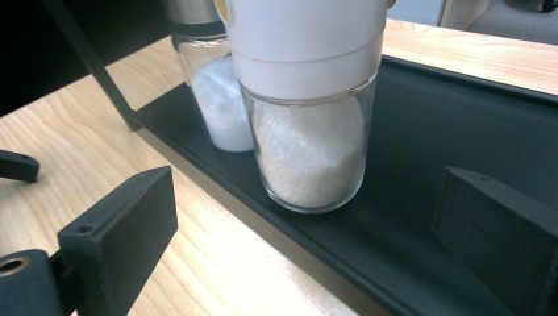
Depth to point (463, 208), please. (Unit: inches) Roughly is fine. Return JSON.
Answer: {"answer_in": 3}
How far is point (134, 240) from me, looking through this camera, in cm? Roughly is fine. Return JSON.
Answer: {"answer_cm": 7}
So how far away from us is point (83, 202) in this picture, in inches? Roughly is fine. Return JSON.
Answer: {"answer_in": 9}
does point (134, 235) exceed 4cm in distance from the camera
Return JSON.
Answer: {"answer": true}
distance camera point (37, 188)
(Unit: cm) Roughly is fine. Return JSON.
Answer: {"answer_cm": 24}
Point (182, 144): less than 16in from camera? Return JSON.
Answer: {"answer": true}
